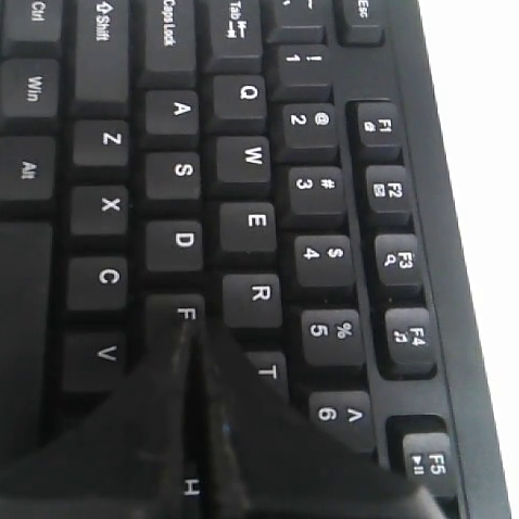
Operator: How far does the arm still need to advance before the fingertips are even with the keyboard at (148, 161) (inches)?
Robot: 1.6 inches from the fingertips.
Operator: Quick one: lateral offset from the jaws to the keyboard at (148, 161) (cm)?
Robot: It's 1.1 centimeters left.
